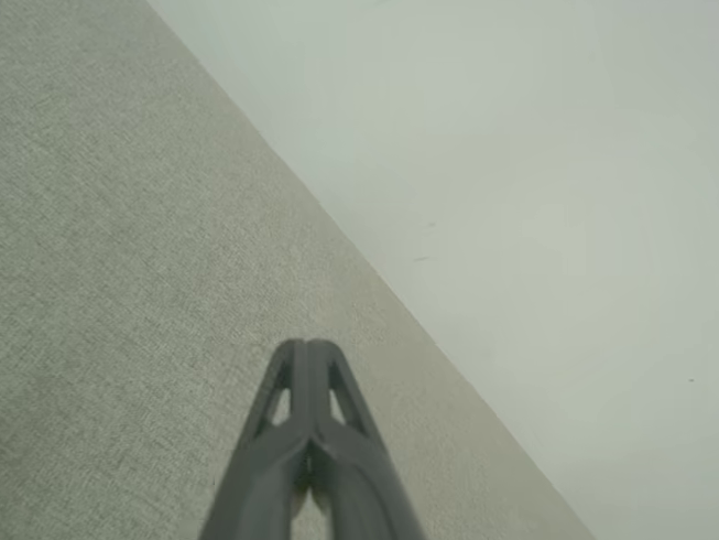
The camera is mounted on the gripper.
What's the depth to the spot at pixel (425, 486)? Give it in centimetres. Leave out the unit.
33.0
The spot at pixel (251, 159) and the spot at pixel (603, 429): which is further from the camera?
spot at pixel (603, 429)
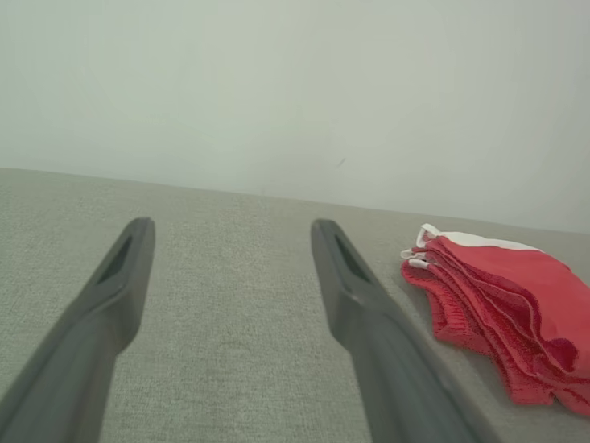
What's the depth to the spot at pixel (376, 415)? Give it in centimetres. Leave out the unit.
7.5
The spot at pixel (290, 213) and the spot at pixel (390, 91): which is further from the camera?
spot at pixel (390, 91)
